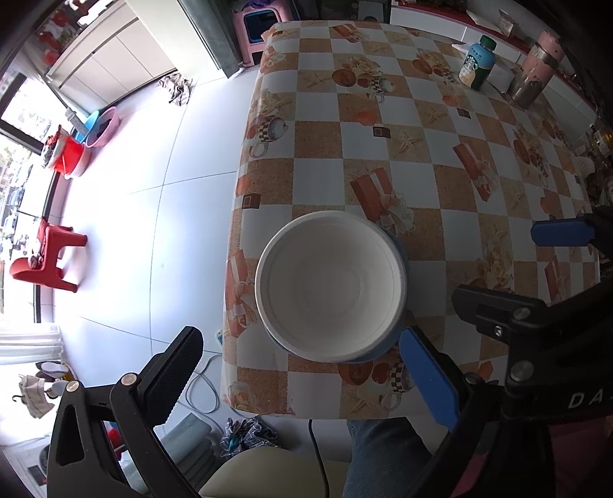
1. Which is the far one, the spot at pixel (x=128, y=200) or the spot at pixel (x=385, y=362)? Tell me briefly.
The spot at pixel (x=128, y=200) is the farther one.
2. If I'm looking through this camera, how far away is the spot at pixel (x=406, y=197)? Tell me briefly.
I'd estimate 26.8 cm.
3. is the spot at pixel (x=254, y=424) behind the spot at pixel (x=306, y=175) depth-wise
yep
4. Distance of the spot at pixel (x=125, y=125) from the lens? Tell me briefly.
Its depth is about 113.2 cm.
5. Using depth, how far is the spot at pixel (x=156, y=143) from the spot at pixel (x=406, y=197)? Tell me briefly.
140.7 cm
6. Give me the direct distance from the spot at pixel (x=128, y=200) to the spot at pixel (x=385, y=362). Tell me briefly.
Roughly 141.9 cm.
7. What's the camera's distance to the spot at pixel (x=156, y=143)? Tell me briefly.
Roughly 106.2 cm from the viewpoint.
